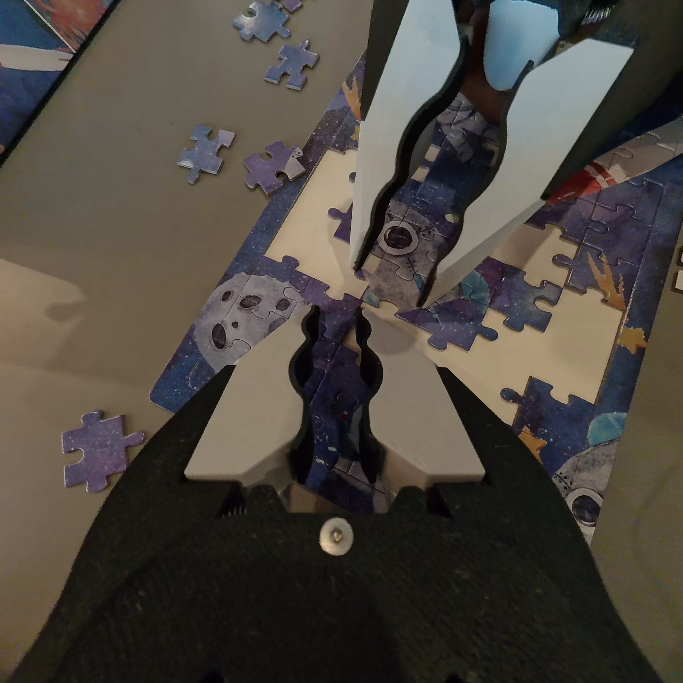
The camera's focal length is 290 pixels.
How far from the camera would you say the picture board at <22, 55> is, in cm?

17.8cm

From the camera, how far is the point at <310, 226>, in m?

0.167m

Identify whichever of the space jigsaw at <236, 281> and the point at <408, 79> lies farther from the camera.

the space jigsaw at <236, 281>

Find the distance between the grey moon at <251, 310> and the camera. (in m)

0.156m

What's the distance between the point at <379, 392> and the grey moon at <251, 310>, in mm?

98mm

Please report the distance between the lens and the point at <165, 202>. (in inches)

6.8in

